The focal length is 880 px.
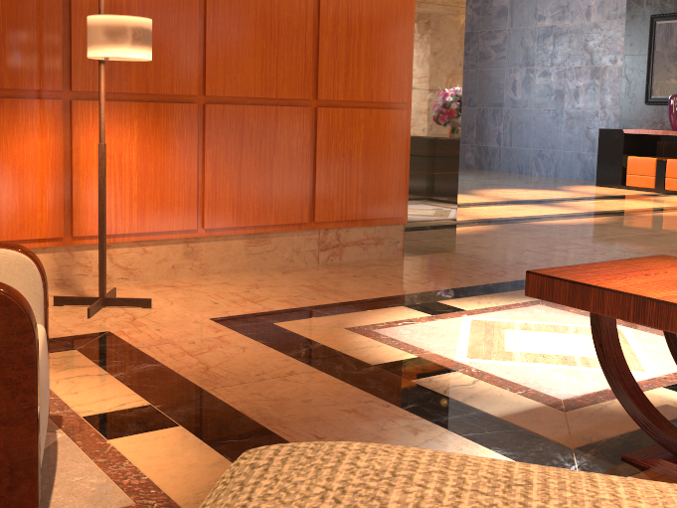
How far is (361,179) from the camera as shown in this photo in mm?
5950

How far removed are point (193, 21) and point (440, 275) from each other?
7.16 ft

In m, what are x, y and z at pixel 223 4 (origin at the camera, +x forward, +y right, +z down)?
(5.18, -0.69, -1.48)

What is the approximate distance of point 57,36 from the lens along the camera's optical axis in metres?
4.66

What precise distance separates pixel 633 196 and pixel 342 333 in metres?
8.55

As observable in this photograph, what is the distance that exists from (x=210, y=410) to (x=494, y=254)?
3.84 metres

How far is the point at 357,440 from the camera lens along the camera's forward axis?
2.80 m

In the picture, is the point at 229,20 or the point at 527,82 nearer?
the point at 229,20

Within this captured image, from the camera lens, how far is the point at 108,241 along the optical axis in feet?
16.5

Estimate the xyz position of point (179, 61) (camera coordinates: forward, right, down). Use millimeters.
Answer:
(5073, -925, -1121)

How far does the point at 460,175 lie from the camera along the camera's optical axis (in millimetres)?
14652

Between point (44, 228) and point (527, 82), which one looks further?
point (527, 82)

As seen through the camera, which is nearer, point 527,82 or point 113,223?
point 113,223

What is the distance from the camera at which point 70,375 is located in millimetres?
3379

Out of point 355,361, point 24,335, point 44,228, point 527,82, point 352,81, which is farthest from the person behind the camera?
point 527,82

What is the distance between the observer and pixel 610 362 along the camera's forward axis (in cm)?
277

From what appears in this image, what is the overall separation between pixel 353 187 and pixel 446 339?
208 centimetres

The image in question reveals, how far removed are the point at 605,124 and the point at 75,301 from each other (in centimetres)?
1114

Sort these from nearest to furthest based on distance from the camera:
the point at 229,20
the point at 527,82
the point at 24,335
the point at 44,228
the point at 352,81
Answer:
the point at 24,335, the point at 44,228, the point at 229,20, the point at 352,81, the point at 527,82

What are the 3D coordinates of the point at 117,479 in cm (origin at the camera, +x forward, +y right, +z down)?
(247, -61, 62)

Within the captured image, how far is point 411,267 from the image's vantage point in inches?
231

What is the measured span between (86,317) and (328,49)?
2.42 meters

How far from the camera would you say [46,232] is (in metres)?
4.79
